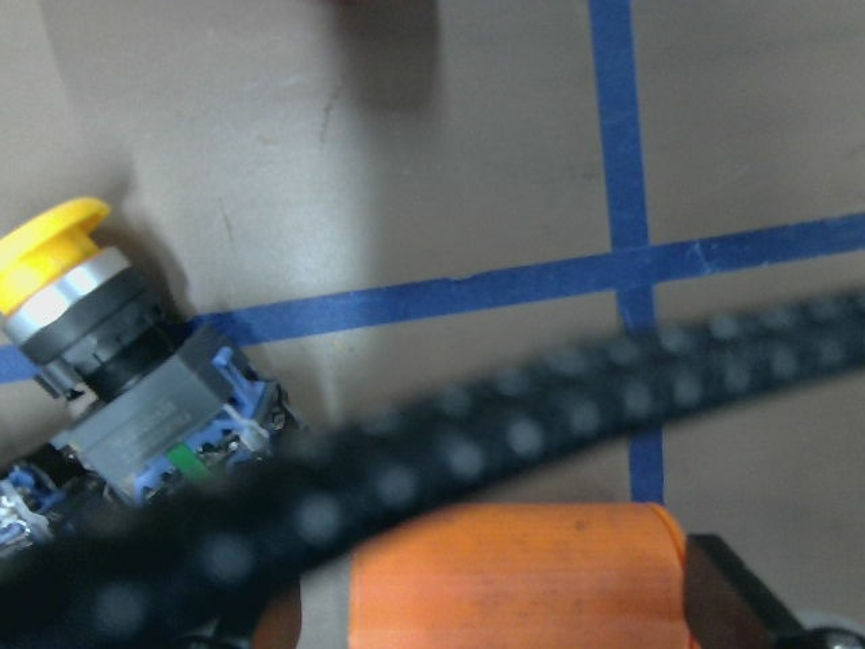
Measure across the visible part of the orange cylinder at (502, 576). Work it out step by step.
True span ≈ 7.4 cm
Endpoints: (352, 576), (683, 576)
Apparent span = 683 - 352 = 331 px
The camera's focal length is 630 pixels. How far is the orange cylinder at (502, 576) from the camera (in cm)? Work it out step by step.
Distance from the camera = focal length × true span / apparent span = 630 × 7.4 / 331 = 14.1 cm
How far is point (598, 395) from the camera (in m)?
0.171
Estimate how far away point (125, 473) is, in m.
0.139
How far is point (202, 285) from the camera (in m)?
0.159
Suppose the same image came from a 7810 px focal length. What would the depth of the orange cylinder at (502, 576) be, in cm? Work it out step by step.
Distance from the camera = focal length × true span / apparent span = 7810 × 7.4 / 331 = 174.6 cm
